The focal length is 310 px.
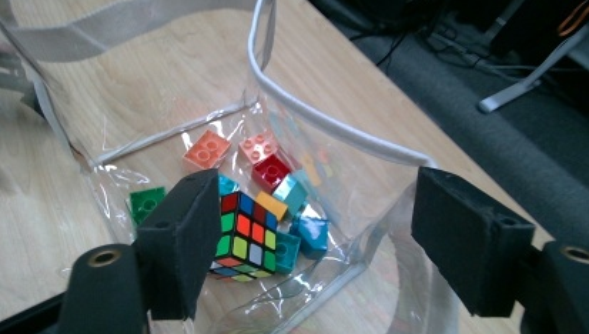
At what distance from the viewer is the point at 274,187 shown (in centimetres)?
32.3

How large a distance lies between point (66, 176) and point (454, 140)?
1.42 metres

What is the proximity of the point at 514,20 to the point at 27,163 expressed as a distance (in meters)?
2.11

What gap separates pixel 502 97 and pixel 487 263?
180.4cm

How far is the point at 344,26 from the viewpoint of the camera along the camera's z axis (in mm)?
1632

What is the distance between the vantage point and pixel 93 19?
191mm

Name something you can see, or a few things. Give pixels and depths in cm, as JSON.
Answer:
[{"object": "cube", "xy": [247, 237], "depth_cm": 24.3}]

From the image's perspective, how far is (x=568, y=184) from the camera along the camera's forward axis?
4.445 ft

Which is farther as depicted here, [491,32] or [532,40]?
[491,32]

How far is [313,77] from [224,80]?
126 millimetres

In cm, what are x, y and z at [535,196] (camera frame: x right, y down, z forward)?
(99.7, 12.1, 128.7)

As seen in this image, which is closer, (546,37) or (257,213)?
(257,213)

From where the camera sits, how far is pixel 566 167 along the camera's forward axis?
55.52 inches

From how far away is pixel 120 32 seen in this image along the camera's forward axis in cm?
21.2

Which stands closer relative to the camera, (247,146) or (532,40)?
(247,146)

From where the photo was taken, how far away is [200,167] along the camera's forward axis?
0.31 meters

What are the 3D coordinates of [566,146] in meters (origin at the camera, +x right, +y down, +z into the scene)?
(1.298, -0.099, 1.484)

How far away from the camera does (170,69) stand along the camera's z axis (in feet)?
1.33
